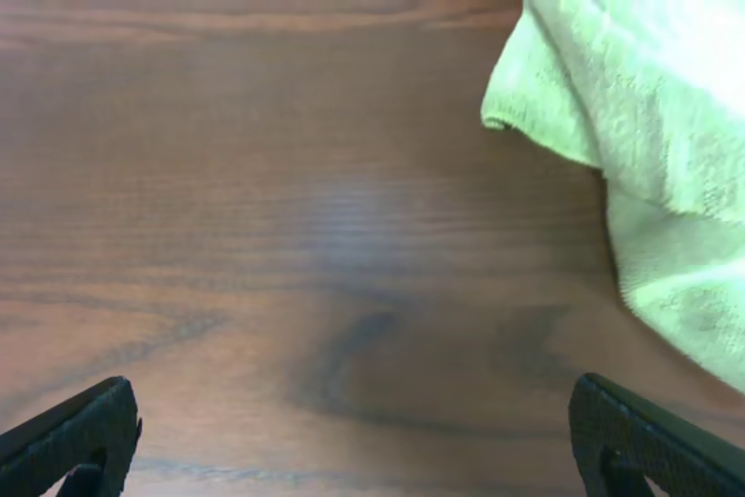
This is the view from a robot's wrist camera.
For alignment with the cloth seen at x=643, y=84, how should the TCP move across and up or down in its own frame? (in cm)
right 11.8 cm; up 5.6 cm
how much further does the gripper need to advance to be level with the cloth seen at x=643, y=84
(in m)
0.117 m
